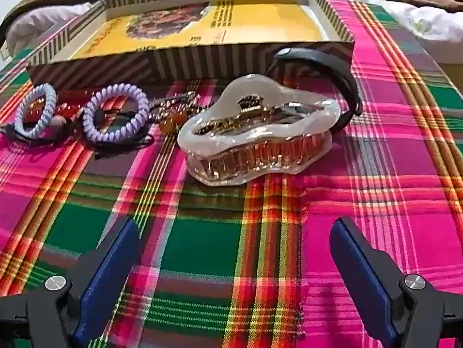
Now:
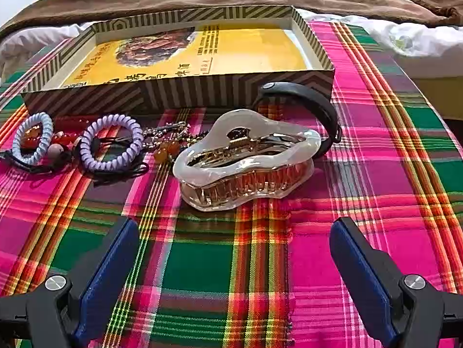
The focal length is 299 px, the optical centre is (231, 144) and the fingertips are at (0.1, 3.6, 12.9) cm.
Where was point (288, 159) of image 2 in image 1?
[304, 128]
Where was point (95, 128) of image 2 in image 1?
[99, 99]
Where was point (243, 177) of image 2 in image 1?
[255, 148]
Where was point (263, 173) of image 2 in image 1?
[276, 144]
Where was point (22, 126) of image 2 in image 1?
[25, 99]
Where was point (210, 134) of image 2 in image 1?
[219, 101]
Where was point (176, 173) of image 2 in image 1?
[181, 143]
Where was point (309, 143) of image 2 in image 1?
[328, 112]
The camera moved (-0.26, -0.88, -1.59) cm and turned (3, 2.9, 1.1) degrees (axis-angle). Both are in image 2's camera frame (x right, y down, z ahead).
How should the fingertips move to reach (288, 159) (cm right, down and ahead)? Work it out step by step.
Same point in image 1: (304, 128)
Lens distortion: small
With the camera's turn undone = (304, 128) rotated by (-3, -2.9, -1.1) degrees = (288, 143)
Disparity in y = 143 - 159 = -16 px
Pixels from centre = 143 - 144 = -1 px
Depth = (focal length * move down - pixels from centre * move ahead) / disparity = (299 * (-0.88) - (-1) * (-1.59)) / (-16) = (-263.12 - 1.59) / (-16) = -264.71 / (-16) = 16.5 cm
Right of the camera = (x - centre x) * depth / focal length = (288 - 231) * 16.5 / 299 = 3.1 cm
Down from the camera = (y - centre y) * depth / focal length = (159 - 144) * 16.5 / 299 = 0.8 cm
From the fingertips = (right, down, depth) - fingertips = (3.1, 0.8, 16.5) - (0.1, 3.6, 12.9) = (3.0, -2.8, 3.6) cm
Between the fingers? no
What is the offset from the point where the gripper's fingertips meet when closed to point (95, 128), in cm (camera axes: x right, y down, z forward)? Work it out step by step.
Same point in image 1: (99, 99)
Lens distortion: large, but it mostly cancels out here
With the camera's turn undone = (99, 99) rotated by (-3, -2.9, -1.1) degrees = (81, 117)
Disparity in x = 81 - 95 = -14 px
Pixels from centre = 81 - 231 = -150 px
Depth = (focal length * move right - pixels from centre * move ahead) / disparity = (299 * (-0.26) - (-150) * (-1.59)) / (-14) = (-77.74 - 238.5) / (-14) = -316.24 / (-14) = 22.6 cm
Right of the camera ~ -11.1 cm
Down from the camera ~ -1.2 cm
From the fingertips = (right, down, depth) - fingertips = (-11.1, -1.2, 22.6) - (0.1, 3.6, 12.9) = (-11.2, -4.8, 9.7) cm
Between the fingers? no
